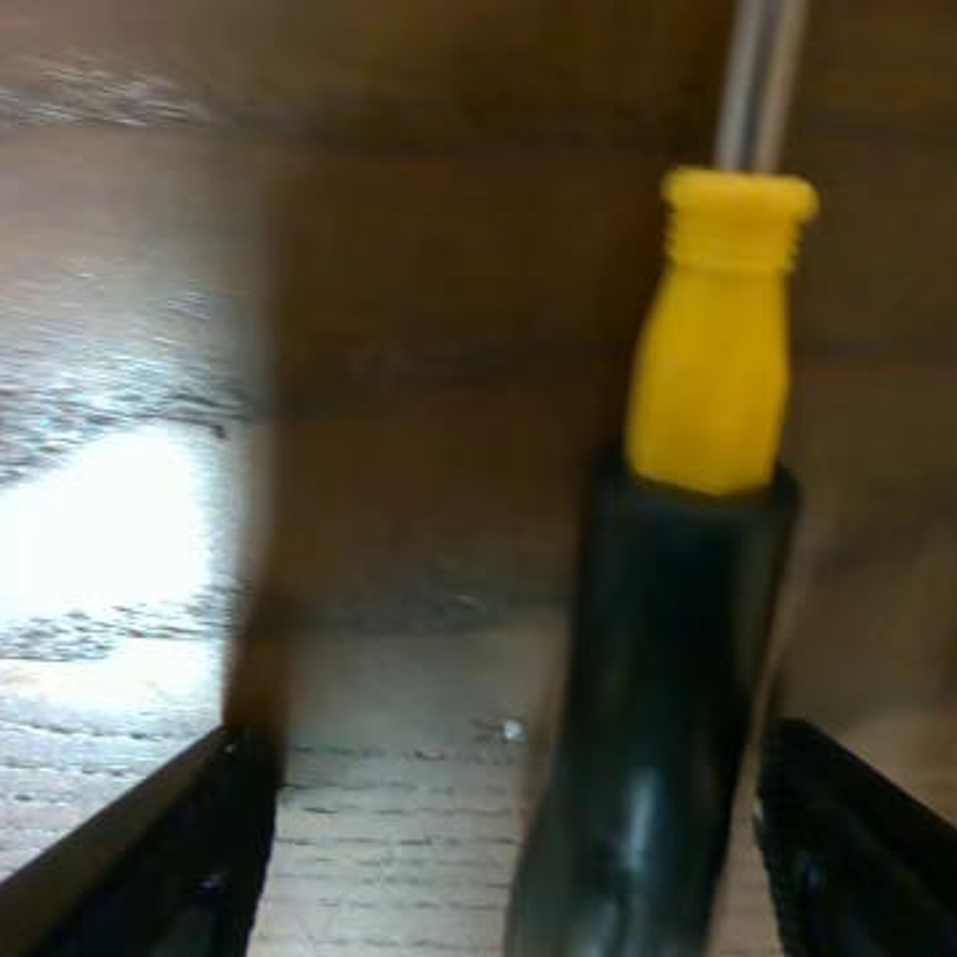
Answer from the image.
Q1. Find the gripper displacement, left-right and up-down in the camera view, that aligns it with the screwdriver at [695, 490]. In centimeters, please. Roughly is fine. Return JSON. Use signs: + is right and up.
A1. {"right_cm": 2, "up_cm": 4}

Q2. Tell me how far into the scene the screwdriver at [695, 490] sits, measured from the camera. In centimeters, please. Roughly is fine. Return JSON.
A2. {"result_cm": 7}

